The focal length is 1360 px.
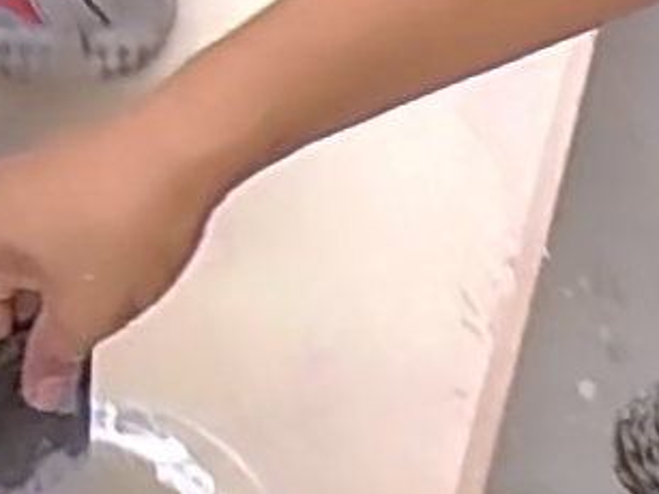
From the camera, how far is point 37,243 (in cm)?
46.8

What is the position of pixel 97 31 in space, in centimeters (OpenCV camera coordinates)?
(-15.6, -14.5, 91.1)

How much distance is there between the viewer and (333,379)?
0.916 meters

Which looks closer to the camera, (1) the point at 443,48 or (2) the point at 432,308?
(1) the point at 443,48

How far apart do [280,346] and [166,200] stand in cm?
47.6

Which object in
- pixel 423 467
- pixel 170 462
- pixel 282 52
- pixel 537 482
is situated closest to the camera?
pixel 282 52

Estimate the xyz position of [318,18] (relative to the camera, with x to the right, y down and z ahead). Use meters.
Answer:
(-0.004, -0.077, 0.456)

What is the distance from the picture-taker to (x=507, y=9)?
46.2 cm

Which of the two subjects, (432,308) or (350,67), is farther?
(432,308)

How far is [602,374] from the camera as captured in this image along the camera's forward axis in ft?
4.594

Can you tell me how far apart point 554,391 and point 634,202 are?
254 millimetres

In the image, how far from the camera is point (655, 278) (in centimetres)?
152.9

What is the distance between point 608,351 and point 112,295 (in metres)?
1.013

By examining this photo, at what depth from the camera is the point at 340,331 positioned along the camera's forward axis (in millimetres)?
935

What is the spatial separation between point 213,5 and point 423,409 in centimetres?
37.7

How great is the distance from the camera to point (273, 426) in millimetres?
899

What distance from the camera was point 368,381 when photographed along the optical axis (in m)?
0.914

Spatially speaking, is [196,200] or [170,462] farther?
[170,462]

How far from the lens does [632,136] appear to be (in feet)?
4.884

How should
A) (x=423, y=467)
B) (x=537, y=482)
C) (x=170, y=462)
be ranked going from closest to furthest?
(x=170, y=462), (x=423, y=467), (x=537, y=482)

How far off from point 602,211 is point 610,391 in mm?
211

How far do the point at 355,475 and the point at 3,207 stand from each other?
18.23 inches

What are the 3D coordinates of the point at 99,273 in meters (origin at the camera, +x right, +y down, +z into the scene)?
(-0.079, 0.009, 0.468)
